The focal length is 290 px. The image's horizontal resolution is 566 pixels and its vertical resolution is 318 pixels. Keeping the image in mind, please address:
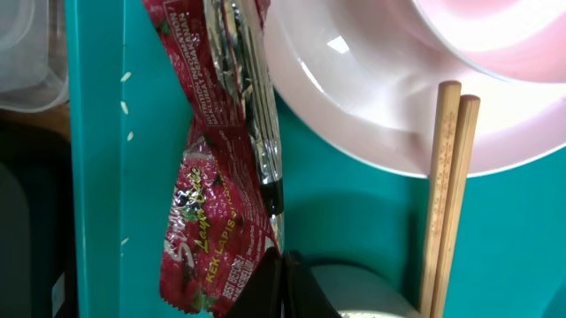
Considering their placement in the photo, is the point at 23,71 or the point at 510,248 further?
the point at 510,248

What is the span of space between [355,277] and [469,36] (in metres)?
0.13

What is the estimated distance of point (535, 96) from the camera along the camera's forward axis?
129mm

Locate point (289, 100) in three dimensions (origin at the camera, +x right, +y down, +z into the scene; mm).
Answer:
(2, -24, 117)

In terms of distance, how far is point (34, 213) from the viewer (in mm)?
119

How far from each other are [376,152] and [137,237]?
0.457 ft

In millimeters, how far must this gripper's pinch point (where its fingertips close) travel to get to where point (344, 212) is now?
74

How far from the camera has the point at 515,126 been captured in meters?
0.13

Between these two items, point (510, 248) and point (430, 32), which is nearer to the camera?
point (430, 32)

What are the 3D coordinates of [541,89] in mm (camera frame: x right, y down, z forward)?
(116, -32, 128)

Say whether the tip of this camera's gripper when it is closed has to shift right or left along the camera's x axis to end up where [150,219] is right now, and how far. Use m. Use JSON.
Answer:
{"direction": "left", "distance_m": 0.074}

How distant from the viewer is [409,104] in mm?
134

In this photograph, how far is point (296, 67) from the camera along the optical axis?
0.403 feet

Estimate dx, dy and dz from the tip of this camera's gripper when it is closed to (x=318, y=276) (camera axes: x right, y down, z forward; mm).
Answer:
(20, 29, 58)

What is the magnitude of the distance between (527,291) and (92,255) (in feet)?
0.86

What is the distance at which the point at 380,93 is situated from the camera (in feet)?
0.43

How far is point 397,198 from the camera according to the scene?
0.16 metres

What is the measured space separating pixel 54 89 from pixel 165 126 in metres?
0.05

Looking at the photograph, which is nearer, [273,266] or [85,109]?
[273,266]

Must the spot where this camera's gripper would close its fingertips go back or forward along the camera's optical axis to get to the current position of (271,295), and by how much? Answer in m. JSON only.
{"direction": "back", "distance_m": 0.032}

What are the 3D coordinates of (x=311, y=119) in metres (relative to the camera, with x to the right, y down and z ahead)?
(0.012, -0.017, 0.121)

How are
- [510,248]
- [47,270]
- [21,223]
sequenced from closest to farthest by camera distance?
[21,223], [47,270], [510,248]

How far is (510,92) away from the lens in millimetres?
130

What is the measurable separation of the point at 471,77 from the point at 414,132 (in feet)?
0.11

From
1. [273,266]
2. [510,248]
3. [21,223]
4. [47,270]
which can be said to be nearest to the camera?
[273,266]

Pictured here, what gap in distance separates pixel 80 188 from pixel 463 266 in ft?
0.71

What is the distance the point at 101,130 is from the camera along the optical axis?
0.14 metres
